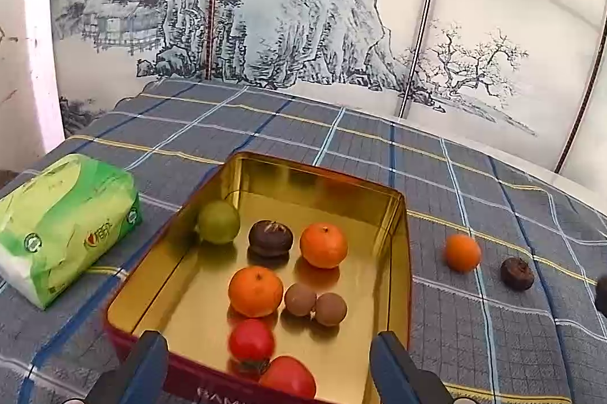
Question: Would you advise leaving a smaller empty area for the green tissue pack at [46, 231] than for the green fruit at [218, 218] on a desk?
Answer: No

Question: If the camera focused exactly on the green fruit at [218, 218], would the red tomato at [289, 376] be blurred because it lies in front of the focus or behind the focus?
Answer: In front of the focus

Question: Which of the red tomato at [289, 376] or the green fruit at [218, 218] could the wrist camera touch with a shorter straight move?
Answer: The red tomato

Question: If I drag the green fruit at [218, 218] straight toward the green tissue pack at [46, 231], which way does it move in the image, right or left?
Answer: Left

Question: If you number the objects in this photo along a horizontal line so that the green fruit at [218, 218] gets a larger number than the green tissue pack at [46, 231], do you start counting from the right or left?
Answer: Left

